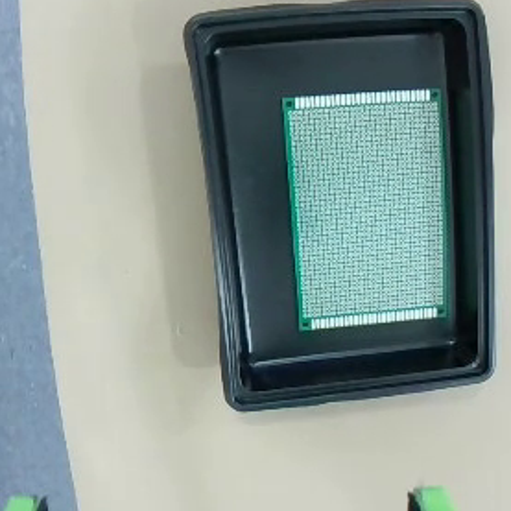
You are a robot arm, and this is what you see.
Grasp planning: width of the shallow black plastic tray @ (255, 58)? Answer: Approximately 13.3 cm.
Estimate the distance between the camera and the shallow black plastic tray @ (255, 58). Answer: Approximately 30.6 cm.
